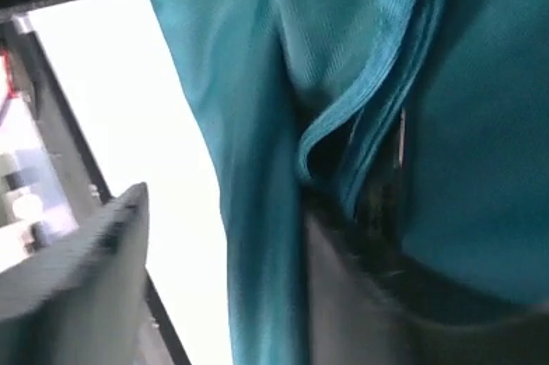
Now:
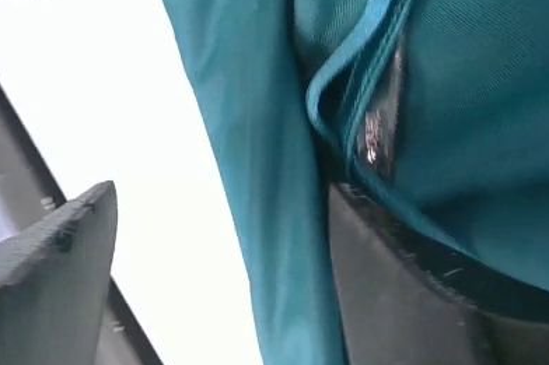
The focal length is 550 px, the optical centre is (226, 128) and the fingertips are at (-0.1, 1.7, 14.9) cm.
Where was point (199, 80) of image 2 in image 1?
[194, 105]
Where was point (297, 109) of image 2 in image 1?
[292, 155]
